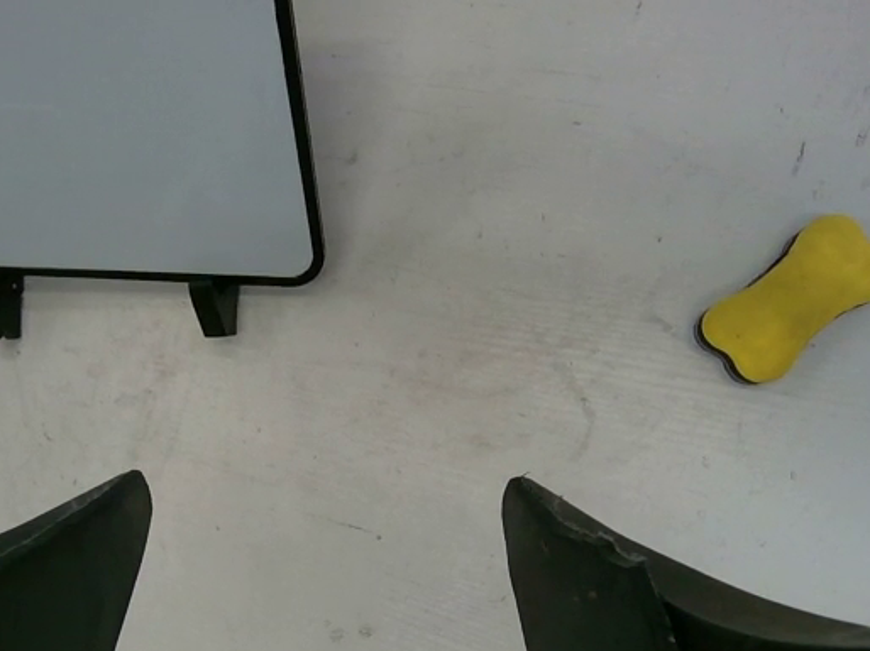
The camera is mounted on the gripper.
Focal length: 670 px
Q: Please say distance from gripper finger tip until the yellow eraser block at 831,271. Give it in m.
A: 0.25 m
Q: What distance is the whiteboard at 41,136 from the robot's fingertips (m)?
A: 0.26 m
